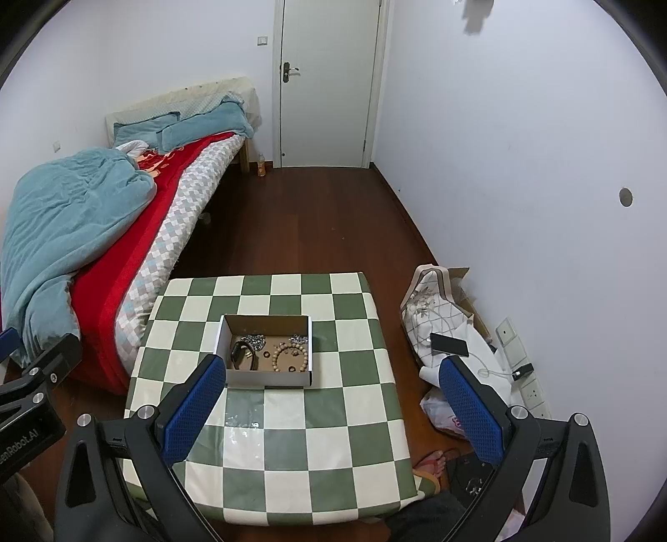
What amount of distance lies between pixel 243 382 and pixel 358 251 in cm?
111.5

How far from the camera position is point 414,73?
118.8 cm

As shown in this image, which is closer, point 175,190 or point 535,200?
point 535,200

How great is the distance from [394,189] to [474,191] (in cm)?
98.4

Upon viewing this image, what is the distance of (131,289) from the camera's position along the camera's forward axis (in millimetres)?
544

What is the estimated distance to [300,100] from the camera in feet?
5.84

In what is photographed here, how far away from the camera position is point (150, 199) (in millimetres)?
807

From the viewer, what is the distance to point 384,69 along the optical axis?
160.9cm

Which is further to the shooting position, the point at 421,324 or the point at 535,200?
the point at 421,324

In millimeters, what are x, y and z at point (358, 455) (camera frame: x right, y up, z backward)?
(46, -297, -372)

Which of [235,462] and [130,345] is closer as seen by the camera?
[235,462]

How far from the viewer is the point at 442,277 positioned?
909 mm

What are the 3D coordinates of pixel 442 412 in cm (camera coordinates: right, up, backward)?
(37.2, -43.3, -73.2)

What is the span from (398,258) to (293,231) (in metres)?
0.65

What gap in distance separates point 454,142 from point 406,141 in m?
0.59

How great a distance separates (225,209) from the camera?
1687mm

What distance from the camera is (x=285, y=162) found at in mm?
2204

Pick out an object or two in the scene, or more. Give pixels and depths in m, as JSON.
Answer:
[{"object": "phone", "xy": [449, 344], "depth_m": 0.809}]
